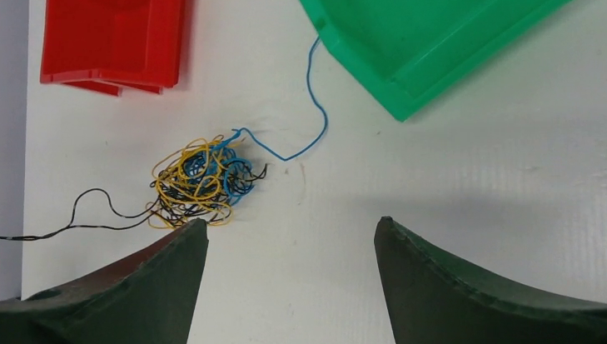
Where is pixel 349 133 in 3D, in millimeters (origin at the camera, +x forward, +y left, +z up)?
(275, -35, 29)

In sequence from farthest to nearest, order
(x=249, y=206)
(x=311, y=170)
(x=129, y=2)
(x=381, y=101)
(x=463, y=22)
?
(x=129, y=2) → (x=249, y=206) → (x=311, y=170) → (x=381, y=101) → (x=463, y=22)

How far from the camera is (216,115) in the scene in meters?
0.358

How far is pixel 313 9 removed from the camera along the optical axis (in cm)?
20.3

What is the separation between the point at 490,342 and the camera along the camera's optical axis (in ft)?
0.206

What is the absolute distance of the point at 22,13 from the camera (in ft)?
2.239

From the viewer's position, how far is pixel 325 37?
0.199 m

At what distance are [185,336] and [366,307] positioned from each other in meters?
0.175

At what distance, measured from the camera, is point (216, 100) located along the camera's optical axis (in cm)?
35.8

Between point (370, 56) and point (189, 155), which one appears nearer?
point (370, 56)

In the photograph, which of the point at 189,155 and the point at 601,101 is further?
the point at 189,155

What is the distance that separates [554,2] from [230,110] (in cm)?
25.7

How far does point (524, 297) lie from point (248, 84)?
30.2cm

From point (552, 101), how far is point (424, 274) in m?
0.169

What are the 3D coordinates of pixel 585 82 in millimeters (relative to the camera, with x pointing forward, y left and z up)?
(197, -152, 48)

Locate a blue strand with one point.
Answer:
(325, 119)

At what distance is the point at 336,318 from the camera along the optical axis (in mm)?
274

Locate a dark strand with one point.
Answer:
[91, 204]

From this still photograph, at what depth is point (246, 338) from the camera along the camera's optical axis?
0.324m
